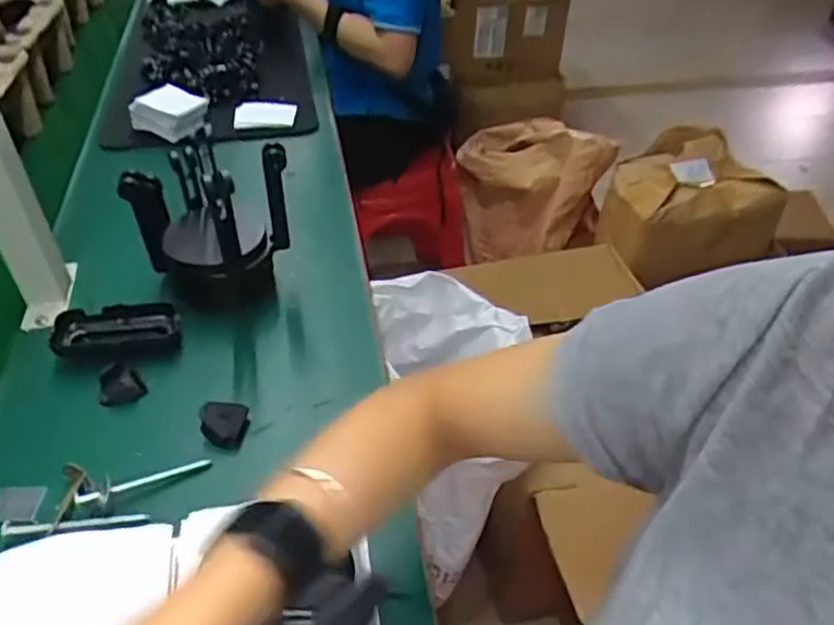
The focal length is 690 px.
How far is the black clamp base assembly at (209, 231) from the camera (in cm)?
66.5
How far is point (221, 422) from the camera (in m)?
0.555
